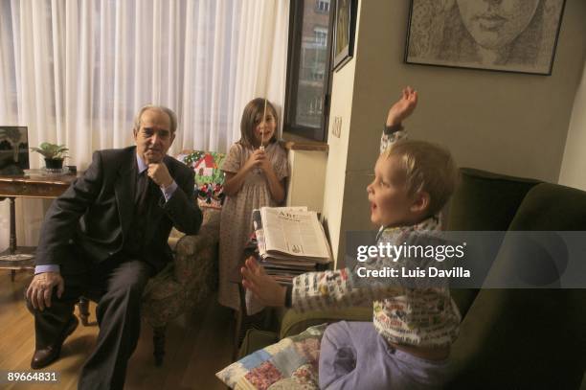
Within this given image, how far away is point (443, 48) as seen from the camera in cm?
128

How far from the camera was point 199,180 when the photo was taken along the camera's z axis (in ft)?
8.23

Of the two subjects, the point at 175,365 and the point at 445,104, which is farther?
the point at 175,365

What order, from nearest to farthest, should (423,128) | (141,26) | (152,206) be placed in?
(423,128)
(152,206)
(141,26)

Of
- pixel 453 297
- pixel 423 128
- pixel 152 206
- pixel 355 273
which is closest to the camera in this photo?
pixel 355 273

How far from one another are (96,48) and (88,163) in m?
0.77

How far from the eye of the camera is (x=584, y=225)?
0.83 meters

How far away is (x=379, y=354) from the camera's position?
35.0 inches

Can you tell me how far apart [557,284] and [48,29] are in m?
3.06

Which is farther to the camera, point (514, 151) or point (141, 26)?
point (141, 26)

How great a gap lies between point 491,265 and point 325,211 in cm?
87

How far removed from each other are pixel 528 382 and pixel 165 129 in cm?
161

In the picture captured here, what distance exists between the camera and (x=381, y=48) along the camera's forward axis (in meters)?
1.28

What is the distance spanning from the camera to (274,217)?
62.6 inches

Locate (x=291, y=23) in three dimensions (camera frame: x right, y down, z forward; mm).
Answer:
(-9, -1099, 2535)

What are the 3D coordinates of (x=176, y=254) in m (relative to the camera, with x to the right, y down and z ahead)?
(-0.54, 0.28, 1.84)

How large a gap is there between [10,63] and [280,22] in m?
1.83

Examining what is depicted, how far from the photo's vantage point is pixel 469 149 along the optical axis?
4.44 ft

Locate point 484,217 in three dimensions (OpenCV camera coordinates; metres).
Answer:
(0.52, 0.06, 1.08)

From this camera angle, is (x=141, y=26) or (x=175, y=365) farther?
(x=141, y=26)

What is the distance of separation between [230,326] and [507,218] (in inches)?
66.6

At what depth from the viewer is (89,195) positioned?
5.81ft

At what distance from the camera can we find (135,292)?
162 cm
